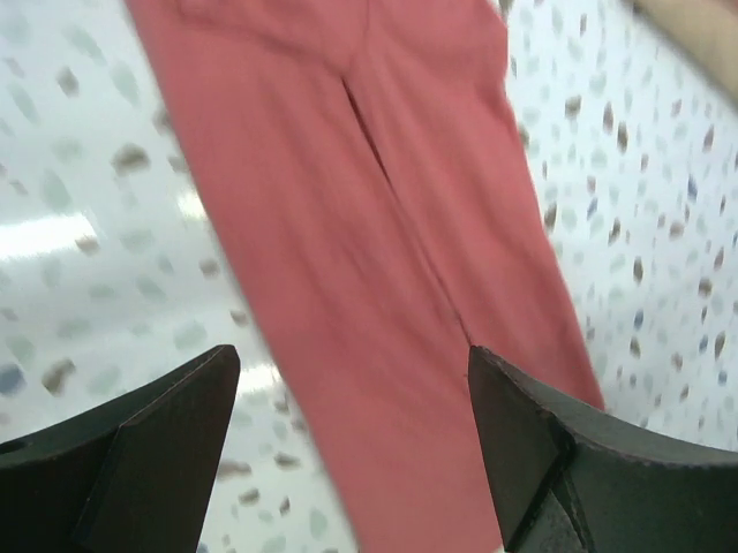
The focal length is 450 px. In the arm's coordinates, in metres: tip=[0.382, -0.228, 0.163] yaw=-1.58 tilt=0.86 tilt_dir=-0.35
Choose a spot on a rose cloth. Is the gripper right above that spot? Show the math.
Rose cloth: pixel (346, 207)
Going straight down, the gripper lands at: (277, 308)
Error right in the image ~ 0.045 m
Error up in the image ~ 0.065 m
Image right, in the arm's axes = (cos(yaw), sin(yaw)) = (cos(-1.58), sin(-1.58)) = (-0.009, -1.000)
Image up, in the arm's axes = (-sin(yaw), cos(yaw)) = (1.000, -0.009)
Move = error right * image right + error up * image up = 0.045 * (-0.009, -1.000) + 0.065 * (1.000, -0.009) = (0.065, -0.046) m
New position = tip + move = (0.382, -0.228) + (0.065, -0.046) = (0.447, -0.274) m
Distance to move = sqrt(0.065**2 + (-0.046)**2) = 0.080 m
Lined up (within 0.02 m)? 0.080 >= 0.02, so no
